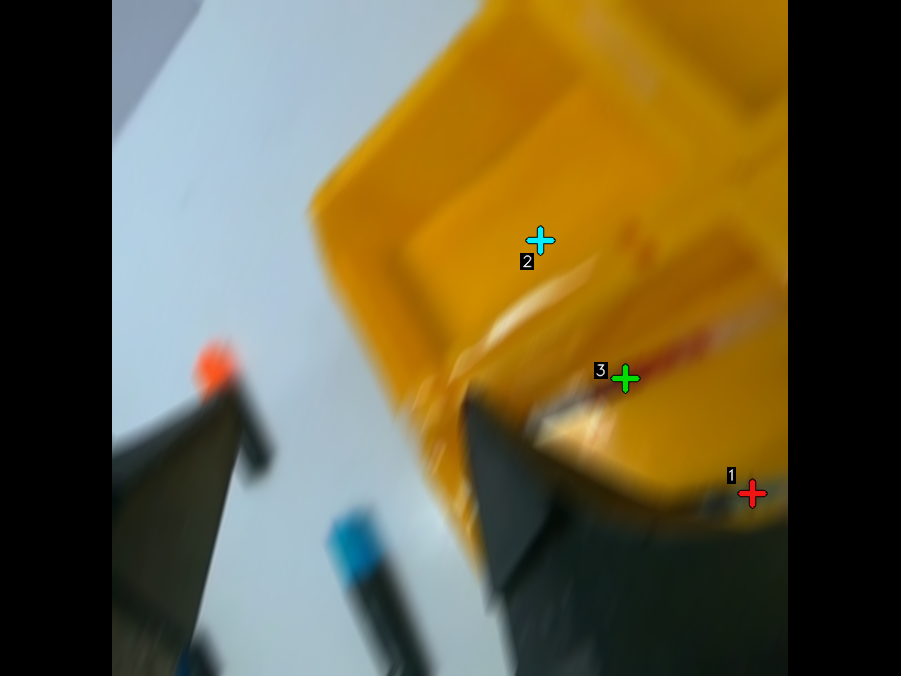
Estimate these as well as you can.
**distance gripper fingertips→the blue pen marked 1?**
about 17.8 cm

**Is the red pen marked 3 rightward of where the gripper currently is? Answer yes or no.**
yes

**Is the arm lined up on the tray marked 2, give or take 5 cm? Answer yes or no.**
no

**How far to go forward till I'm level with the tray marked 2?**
about 13.6 cm

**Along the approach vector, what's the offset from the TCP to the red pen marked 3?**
about 6.5 cm

